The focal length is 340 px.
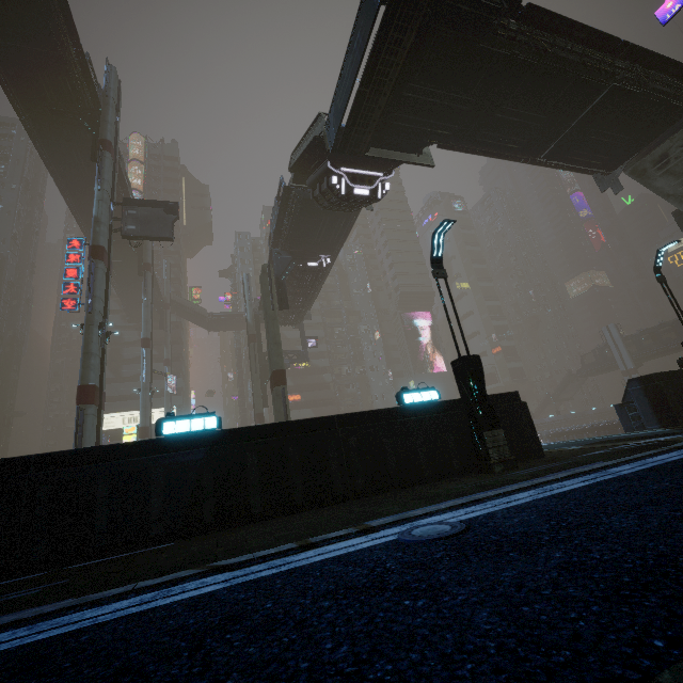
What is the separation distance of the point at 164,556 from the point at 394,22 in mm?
15103

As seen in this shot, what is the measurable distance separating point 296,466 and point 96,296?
19401mm

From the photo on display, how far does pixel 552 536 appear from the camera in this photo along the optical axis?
114 inches

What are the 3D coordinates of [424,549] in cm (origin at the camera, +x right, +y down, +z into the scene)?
(77, 194, 319)

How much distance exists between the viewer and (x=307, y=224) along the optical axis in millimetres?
24469

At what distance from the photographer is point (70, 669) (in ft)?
6.77

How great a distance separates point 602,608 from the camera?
5.51 feet

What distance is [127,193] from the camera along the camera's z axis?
3469 cm

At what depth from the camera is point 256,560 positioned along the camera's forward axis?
3.99m

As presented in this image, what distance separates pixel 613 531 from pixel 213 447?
6.70 m

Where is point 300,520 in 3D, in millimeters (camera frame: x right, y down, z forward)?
(-770, 3349, 6398)

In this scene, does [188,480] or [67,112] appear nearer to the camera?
[188,480]

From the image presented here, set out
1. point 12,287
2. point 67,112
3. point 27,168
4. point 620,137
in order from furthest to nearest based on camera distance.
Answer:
point 27,168
point 12,287
point 67,112
point 620,137

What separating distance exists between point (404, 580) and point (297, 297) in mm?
30229

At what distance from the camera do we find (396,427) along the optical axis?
872cm

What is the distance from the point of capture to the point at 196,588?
326 centimetres

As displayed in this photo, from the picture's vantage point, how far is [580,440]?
14.7m

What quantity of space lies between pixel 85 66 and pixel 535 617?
36.0 m

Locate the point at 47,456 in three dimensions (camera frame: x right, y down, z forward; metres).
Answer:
(-5.57, 2.17, 6.47)

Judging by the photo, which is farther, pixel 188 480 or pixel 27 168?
pixel 27 168

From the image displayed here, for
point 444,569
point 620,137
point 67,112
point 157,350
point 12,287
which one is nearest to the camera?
point 444,569

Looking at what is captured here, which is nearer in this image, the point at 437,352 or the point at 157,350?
the point at 157,350

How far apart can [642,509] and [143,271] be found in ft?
142
